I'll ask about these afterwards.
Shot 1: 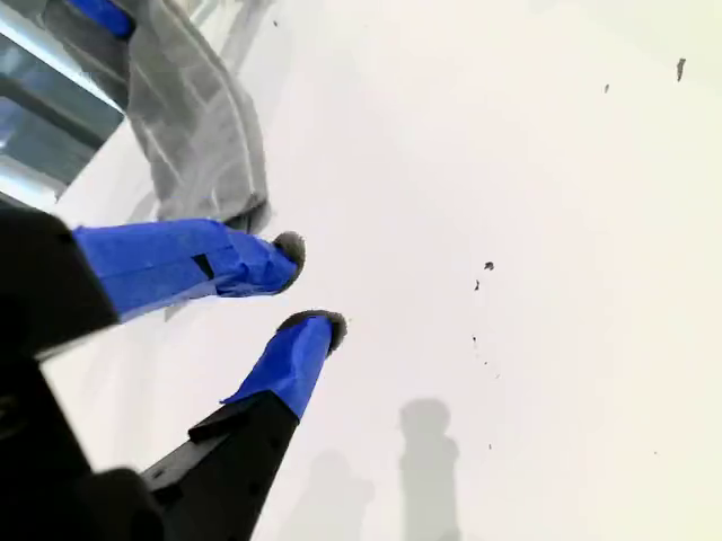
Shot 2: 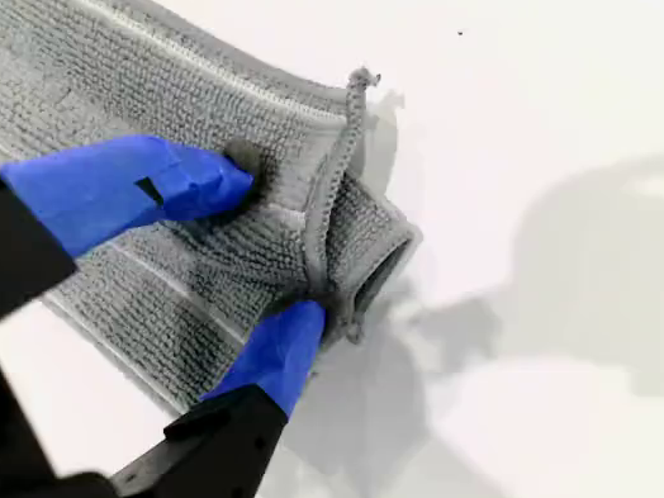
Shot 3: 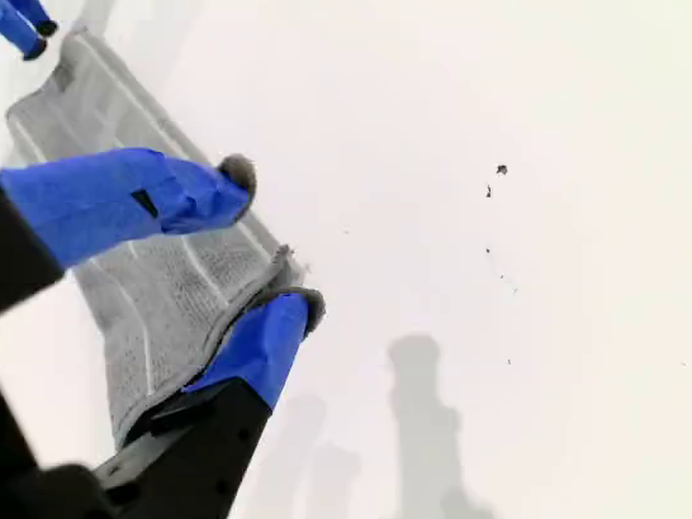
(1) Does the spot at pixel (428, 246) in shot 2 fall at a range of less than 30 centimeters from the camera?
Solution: Yep.
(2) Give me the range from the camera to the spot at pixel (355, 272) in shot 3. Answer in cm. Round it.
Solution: 22 centimeters.
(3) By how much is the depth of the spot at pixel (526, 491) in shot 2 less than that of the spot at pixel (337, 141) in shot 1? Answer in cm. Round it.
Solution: 14 centimeters.
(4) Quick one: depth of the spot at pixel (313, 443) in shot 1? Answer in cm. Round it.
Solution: 21 centimeters.
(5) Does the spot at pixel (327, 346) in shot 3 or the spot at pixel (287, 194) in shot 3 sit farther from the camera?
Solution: The spot at pixel (287, 194) in shot 3.
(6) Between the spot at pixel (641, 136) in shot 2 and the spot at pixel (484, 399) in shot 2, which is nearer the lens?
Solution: The spot at pixel (641, 136) in shot 2.
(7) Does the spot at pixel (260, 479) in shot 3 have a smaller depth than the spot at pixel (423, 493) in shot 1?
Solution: Nope.
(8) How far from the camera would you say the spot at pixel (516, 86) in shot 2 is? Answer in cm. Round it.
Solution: 13 centimeters.
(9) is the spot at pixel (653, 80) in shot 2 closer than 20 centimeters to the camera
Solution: Yep.
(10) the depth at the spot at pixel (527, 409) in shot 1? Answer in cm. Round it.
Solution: 16 centimeters.
